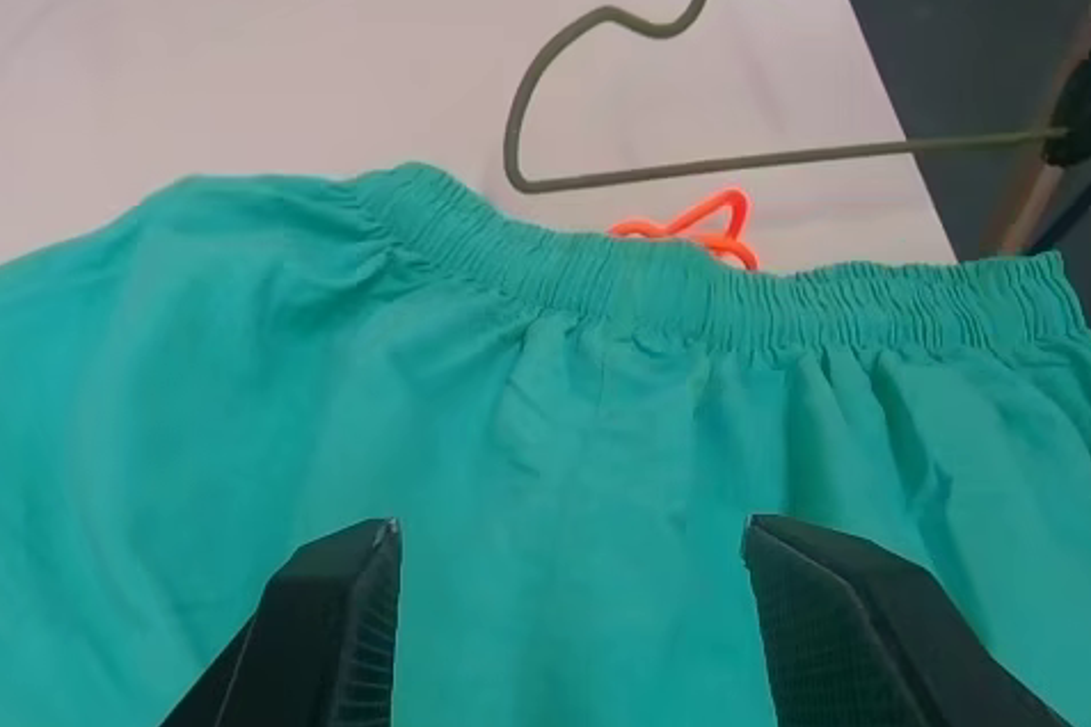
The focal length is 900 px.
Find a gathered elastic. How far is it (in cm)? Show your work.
Location: (652, 289)
Endpoints: (381, 229), (1088, 329)
Apparent size = √((1088 - 381)² + (329 - 229)²) = 714 px
Actual size ≈ 20.3 cm
Distance from the camera = focal length · actual size / apparent size = 900 · 20.3 / 714 = 25.6 cm
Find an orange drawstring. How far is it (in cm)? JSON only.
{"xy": [728, 200], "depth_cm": 28.8}
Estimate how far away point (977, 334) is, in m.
0.250
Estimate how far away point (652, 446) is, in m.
0.221
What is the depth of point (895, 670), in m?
0.068
